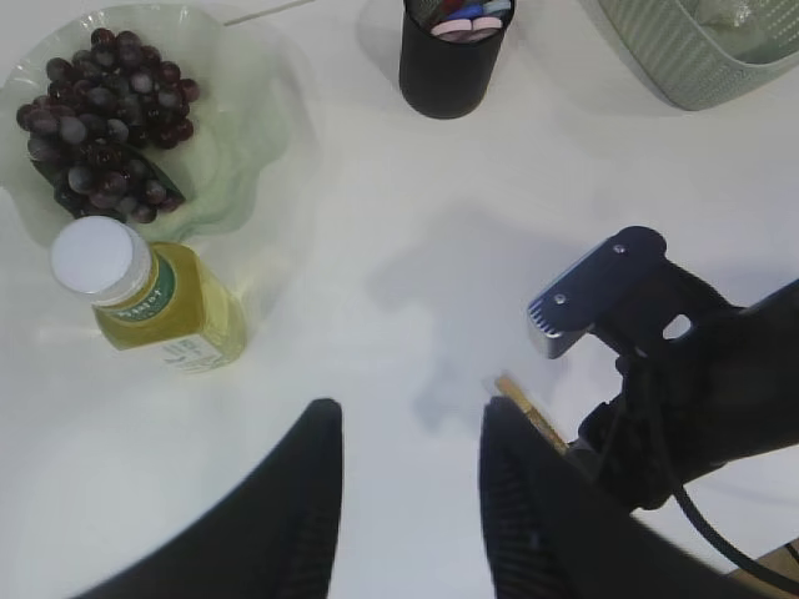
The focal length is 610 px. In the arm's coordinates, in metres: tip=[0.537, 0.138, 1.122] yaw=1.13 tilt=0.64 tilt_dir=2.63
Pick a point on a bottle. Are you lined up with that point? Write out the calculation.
Bottle: at (156, 300)
Going straight down, the gripper lands at: (378, 444)
Gap right in the image ~ -0.121 m
Gap up in the image ~ 0.072 m
Image right, in the arm's axes = (cos(yaw), sin(yaw)) = (cos(1.13), sin(1.13)) = (0.427, 0.904)
Image up, in the arm's axes = (-sin(yaw), cos(yaw)) = (-0.904, 0.427)
Move = gap right * image right + gap up * image up = -0.121 * (0.427, 0.904) + 0.072 * (-0.904, 0.427) = (-0.117, -0.079) m
Target = tip + move = (0.537, 0.138) + (-0.117, -0.079) = (0.420, 0.059) m
Length of the move = sqrt((-0.117)**2 + (-0.079)**2) = 0.141 m
Lined up (within 0.02 m)? 0.141 >= 0.02, so no
